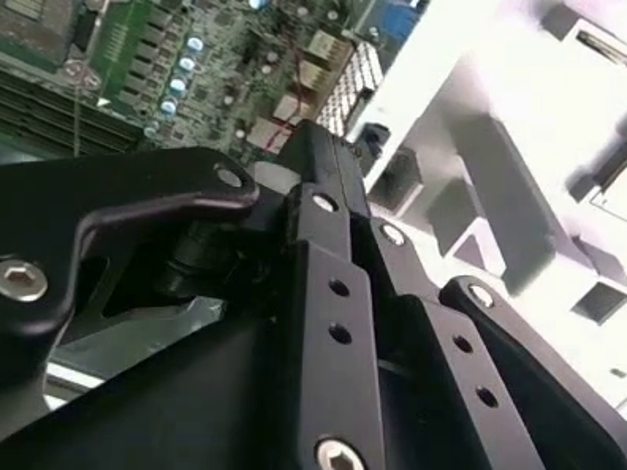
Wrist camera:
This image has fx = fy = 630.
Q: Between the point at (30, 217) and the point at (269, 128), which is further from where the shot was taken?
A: The point at (269, 128) is deeper.
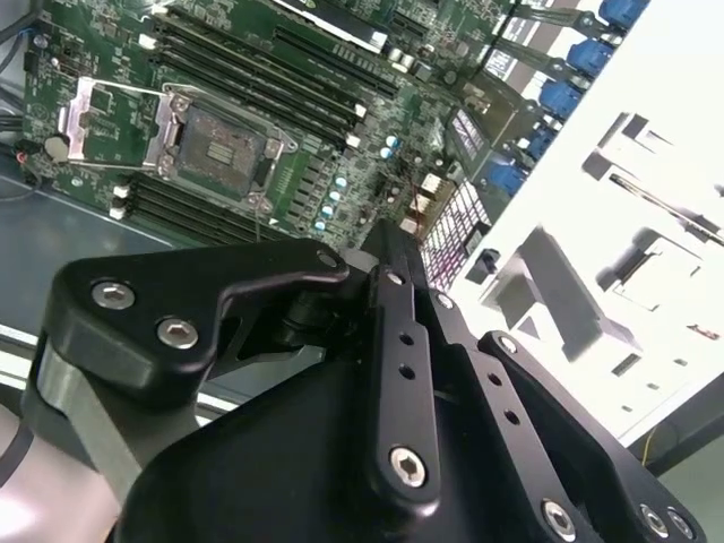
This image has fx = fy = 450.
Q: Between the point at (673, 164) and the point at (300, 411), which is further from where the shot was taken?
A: The point at (673, 164) is deeper.
